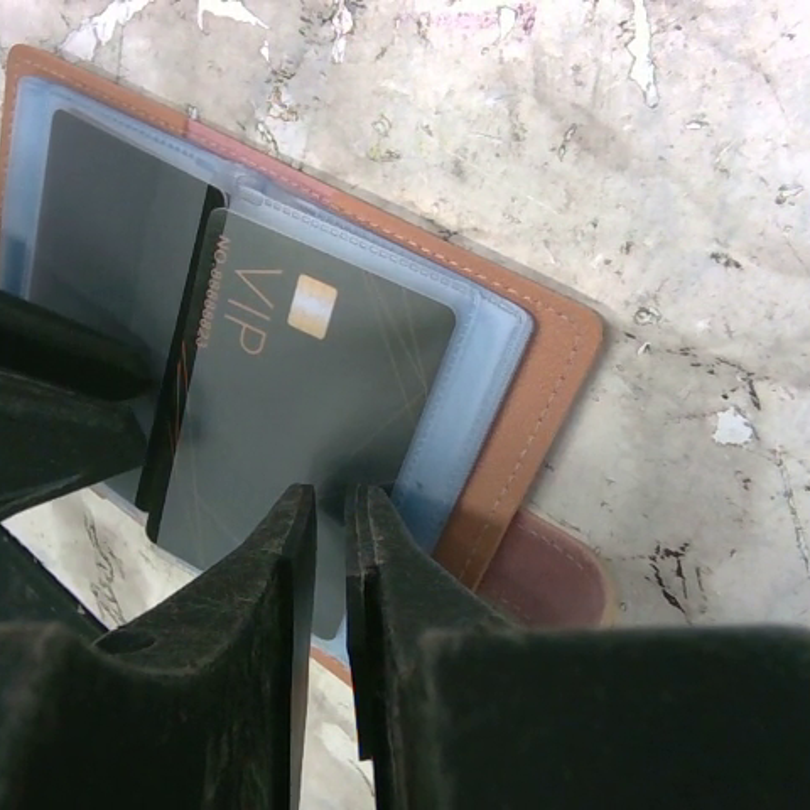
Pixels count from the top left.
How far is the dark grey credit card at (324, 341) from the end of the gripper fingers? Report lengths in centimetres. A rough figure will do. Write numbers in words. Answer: Three centimetres
